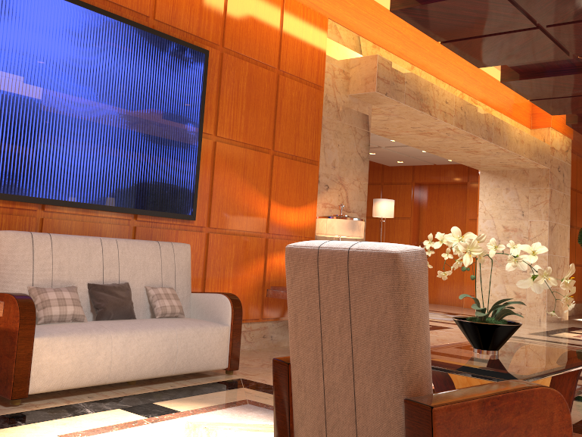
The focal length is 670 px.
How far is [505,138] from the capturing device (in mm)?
10431

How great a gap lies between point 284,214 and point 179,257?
170cm

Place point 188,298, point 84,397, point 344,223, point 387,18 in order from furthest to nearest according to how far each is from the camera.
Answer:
1. point 387,18
2. point 344,223
3. point 188,298
4. point 84,397

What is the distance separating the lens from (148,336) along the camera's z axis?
4.32 metres

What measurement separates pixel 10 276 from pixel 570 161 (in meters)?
11.7

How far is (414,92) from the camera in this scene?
8043mm

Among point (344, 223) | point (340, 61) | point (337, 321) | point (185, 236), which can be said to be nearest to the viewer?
point (337, 321)

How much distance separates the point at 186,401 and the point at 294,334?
212 centimetres

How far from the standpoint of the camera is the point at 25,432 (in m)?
3.18

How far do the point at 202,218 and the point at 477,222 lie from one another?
8.45 meters

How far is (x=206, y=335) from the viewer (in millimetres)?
4714

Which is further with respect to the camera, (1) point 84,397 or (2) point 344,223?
(2) point 344,223

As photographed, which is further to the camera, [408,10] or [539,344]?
[408,10]

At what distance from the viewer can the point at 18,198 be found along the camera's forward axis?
169 inches

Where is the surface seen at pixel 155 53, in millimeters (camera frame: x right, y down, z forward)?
(-1063, -1293, 5170)

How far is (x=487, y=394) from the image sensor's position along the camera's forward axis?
70.9 inches

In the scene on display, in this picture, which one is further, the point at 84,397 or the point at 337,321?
the point at 84,397

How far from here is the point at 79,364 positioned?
154 inches

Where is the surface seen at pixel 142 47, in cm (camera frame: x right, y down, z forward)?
(-114, -131, 506)

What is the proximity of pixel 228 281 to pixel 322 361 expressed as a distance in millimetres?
3989

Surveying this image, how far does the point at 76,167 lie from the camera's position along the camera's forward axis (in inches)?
182

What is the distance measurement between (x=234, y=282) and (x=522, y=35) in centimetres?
385

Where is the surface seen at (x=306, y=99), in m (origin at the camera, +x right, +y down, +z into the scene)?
(0.16, -1.22, 6.85)
